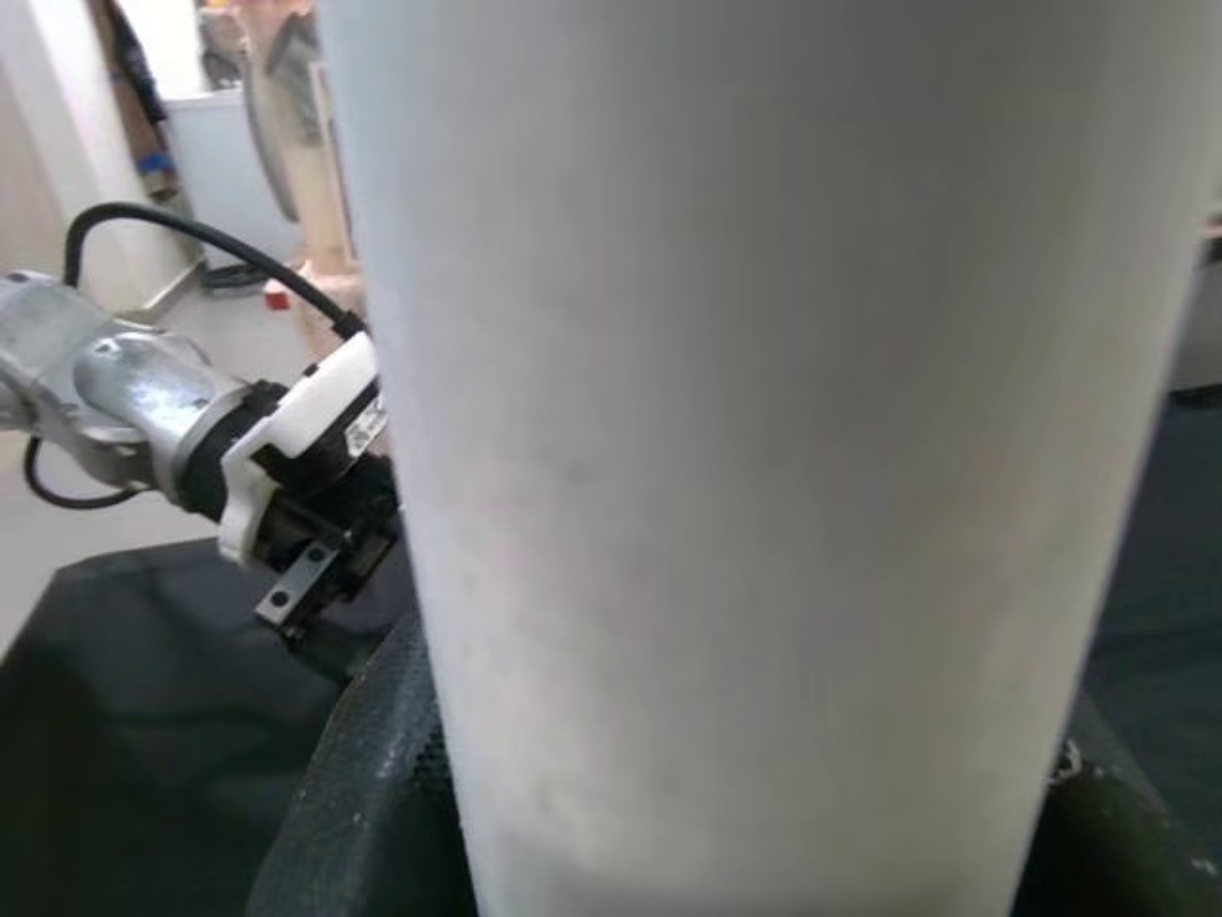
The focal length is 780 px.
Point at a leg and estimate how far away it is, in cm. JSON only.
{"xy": [762, 438], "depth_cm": 4.1}
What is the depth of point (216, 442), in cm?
27.0
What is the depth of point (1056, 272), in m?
0.039
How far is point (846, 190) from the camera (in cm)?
3.6
